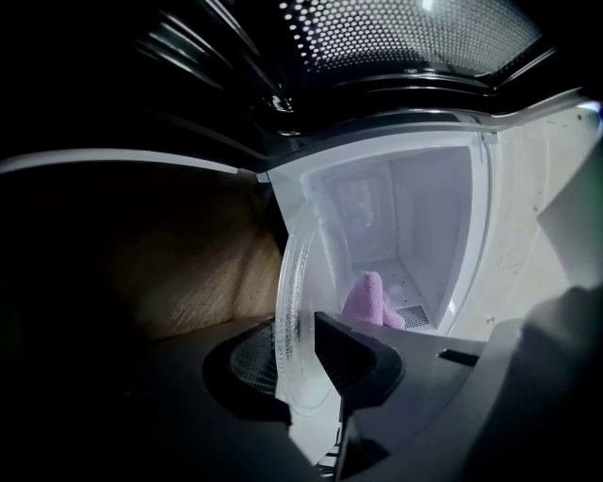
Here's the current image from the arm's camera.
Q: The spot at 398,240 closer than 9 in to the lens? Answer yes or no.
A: No.
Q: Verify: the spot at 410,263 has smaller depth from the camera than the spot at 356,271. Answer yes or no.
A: Yes.
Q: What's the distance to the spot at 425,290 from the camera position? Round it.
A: Around 9 in.
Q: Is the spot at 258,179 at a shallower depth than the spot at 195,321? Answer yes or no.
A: No.
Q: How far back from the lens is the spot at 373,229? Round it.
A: Somewhere near 15 in.
